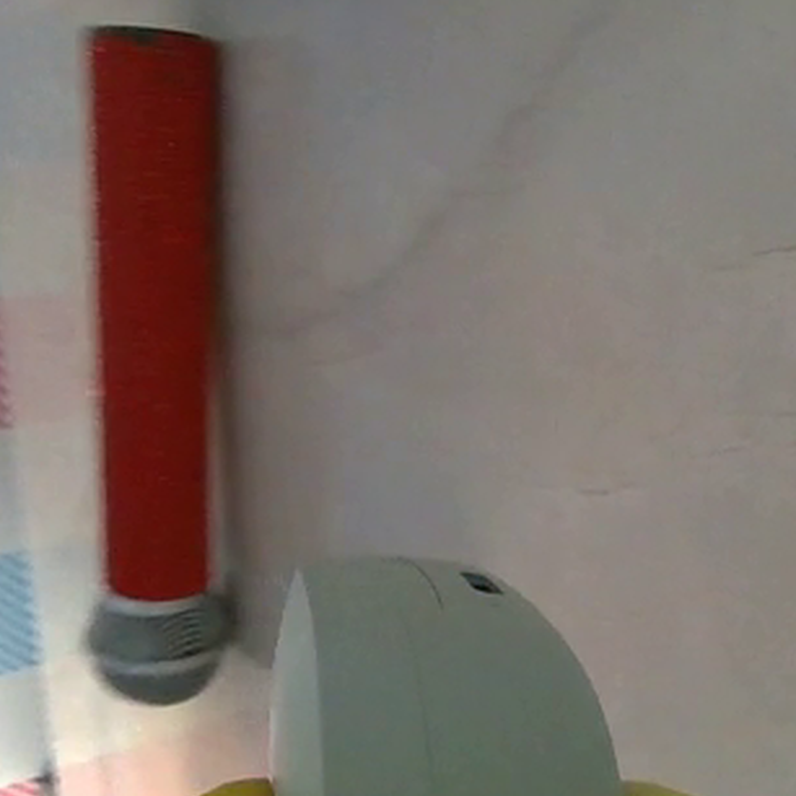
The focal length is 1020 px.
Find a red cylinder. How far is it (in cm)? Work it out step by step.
Position in the image: (151, 73)
Endpoints: (154, 32), (154, 602)
Apparent size = 602 − 32 = 570 px
Physical size ≈ 18.5 cm
Depth = focal length × physical size / apparent size = 1020 × 18.5 / 570 = 33.1 cm
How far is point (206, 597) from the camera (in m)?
0.366
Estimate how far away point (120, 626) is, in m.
0.354
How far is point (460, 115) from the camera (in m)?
0.230
